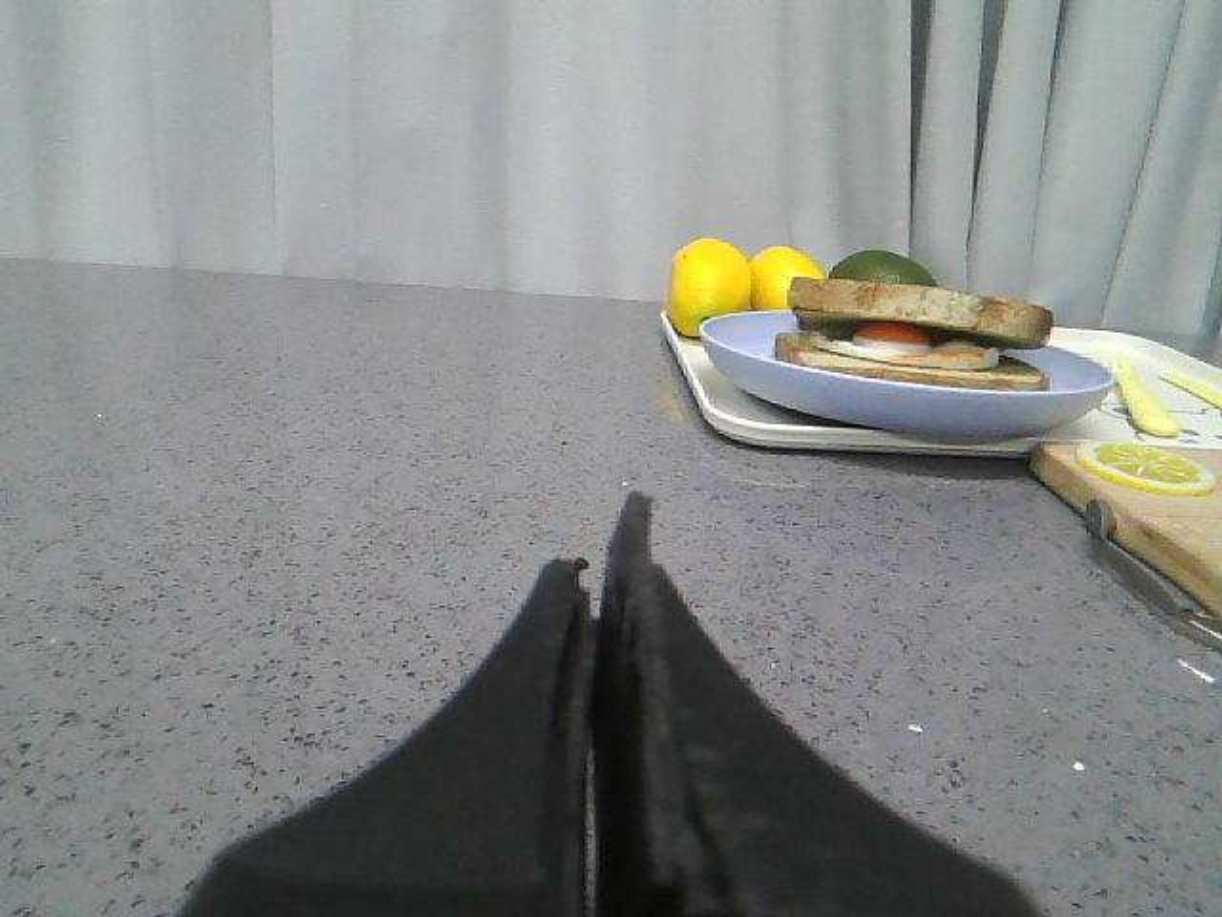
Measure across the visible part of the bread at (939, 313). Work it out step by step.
Physical span ~ 13.9 cm
Endpoints: (788, 300), (1053, 324)
Span in pixels = sqrt((1053 - 788)**2 + (324 - 300)**2) = 266 px
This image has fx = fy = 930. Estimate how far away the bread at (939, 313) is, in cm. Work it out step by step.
Depth = focal length * physical span / span in pixels = 930 * 13.9 / 266 = 48.6 cm
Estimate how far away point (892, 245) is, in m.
0.781
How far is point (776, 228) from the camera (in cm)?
78.2
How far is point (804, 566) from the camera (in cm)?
35.8
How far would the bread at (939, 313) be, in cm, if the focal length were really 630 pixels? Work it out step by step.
Depth = focal length * physical span / span in pixels = 630 * 13.9 / 266 = 32.9 cm
